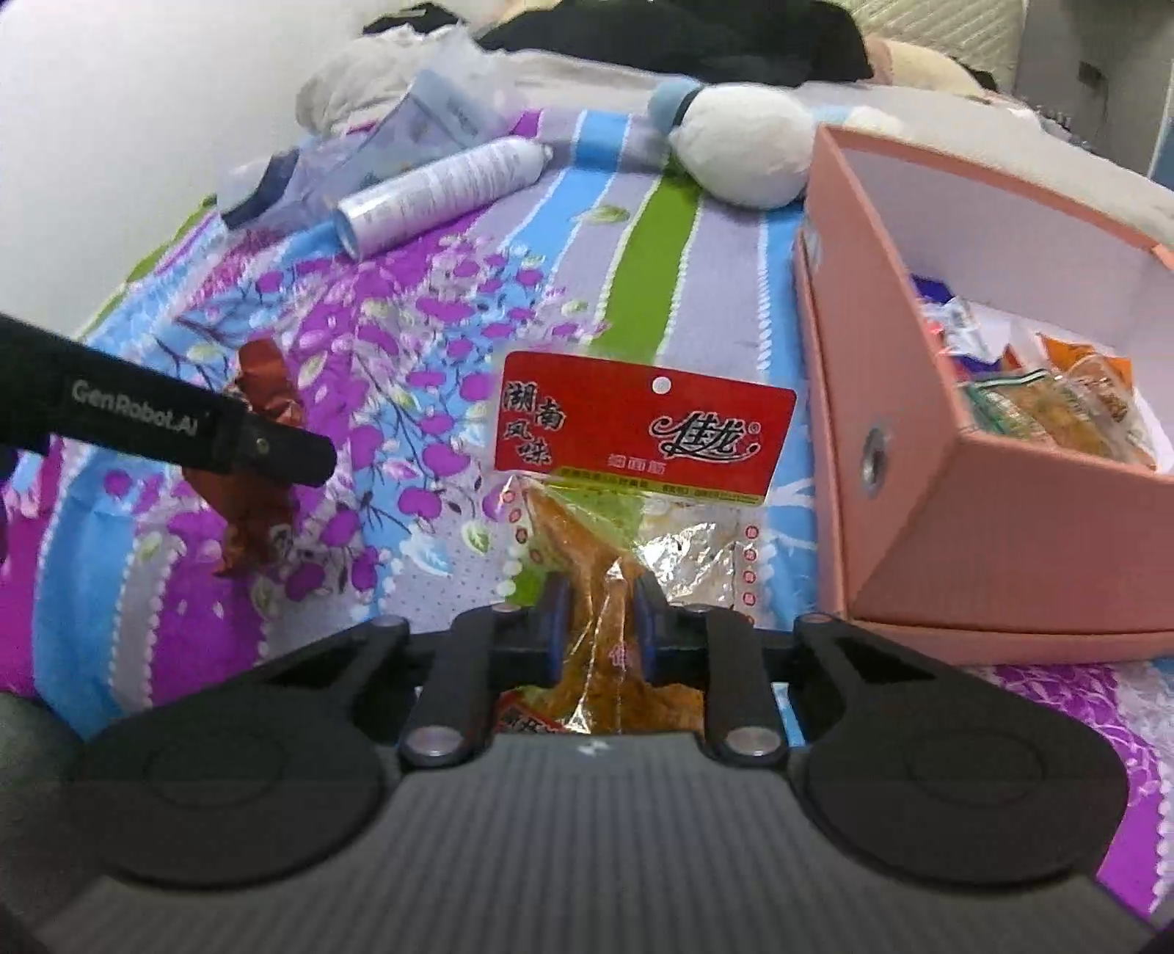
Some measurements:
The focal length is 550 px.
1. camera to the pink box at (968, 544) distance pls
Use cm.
Roughly 12.7 centimetres from the viewpoint.
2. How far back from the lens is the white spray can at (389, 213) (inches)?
The white spray can at (389, 213) sits about 15.9 inches away.
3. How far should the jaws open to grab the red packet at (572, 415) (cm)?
Roughly 4.0 centimetres.
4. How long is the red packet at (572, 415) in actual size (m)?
around 0.092 metres
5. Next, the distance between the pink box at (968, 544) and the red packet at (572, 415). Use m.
roughly 0.125 metres
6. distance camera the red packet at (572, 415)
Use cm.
It's about 16.7 centimetres away.
